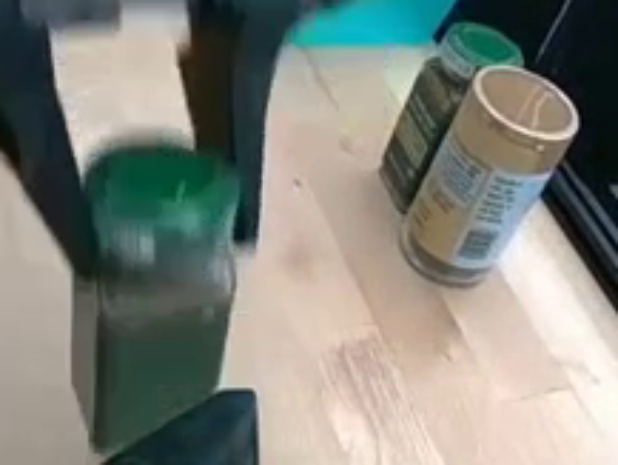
How far back from the lens is the point at (1, 417) in centimeters? Answer: 38.5 cm
How far back from the lens is the point at (590, 44) in centimeters? Answer: 175.0 cm
How far back from the lens is the point at (166, 366) in centimeters? Answer: 29.5 cm
How far back from the lens is the point at (508, 275) in centimeters? Answer: 53.3 cm
How far back from the lens is the point at (474, 164) in centimeters? Answer: 46.1 cm
How far back from the lens is the point at (269, 243) in centimeters? Answer: 50.0 cm
What depth would a depth sensor at the camera report for the point at (169, 392) in centimeters? Answer: 30.5 cm
